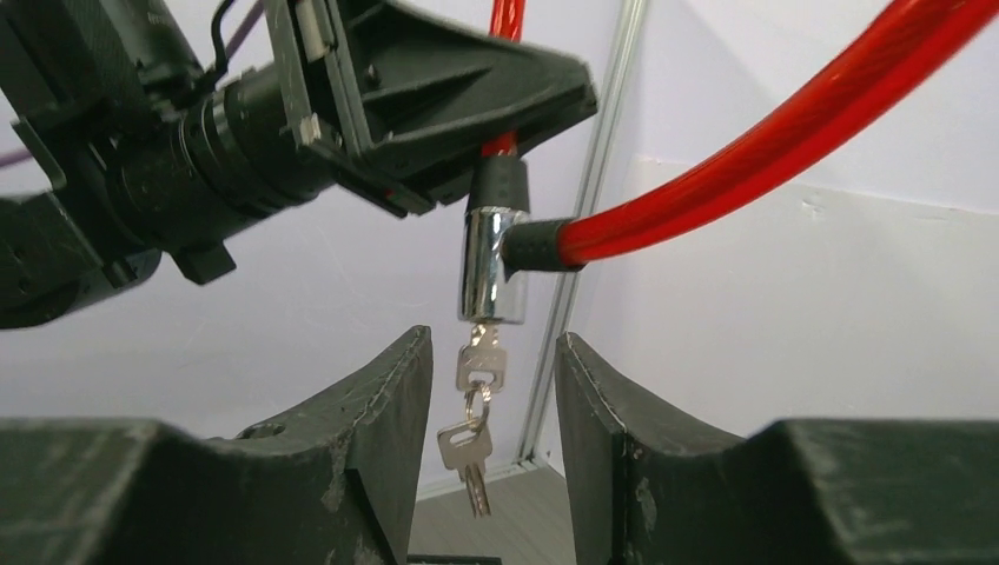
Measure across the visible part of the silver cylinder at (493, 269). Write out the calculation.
Real size ≈ 3.9 cm
Opposite edges: (492, 323), (495, 208)
Size in the image = sqrt((495 - 492)^2 + (323 - 208)^2) = 115 px
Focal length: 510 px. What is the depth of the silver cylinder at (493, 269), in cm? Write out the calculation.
Depth = focal length * real size / size in the image = 510 * 3.9 / 115 = 17.3 cm
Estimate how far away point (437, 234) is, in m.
0.765
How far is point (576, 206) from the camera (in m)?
0.918
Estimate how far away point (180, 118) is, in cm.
21.3
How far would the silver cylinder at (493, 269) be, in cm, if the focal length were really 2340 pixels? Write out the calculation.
Depth = focal length * real size / size in the image = 2340 * 3.9 / 115 = 79.4 cm
